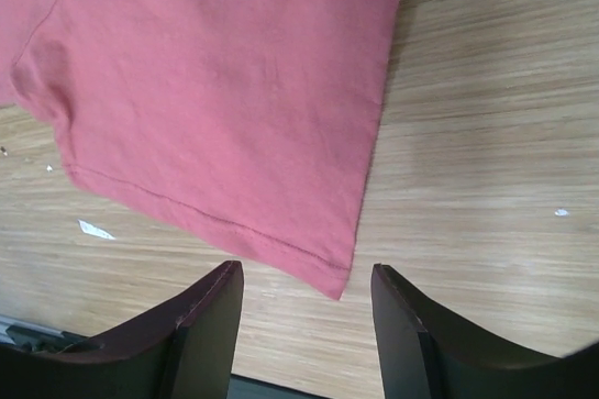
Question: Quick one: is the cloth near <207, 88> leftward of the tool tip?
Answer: yes

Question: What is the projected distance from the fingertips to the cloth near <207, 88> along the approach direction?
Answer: 94 millimetres

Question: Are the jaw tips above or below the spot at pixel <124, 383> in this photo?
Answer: above

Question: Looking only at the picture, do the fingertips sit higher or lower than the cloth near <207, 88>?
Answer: lower

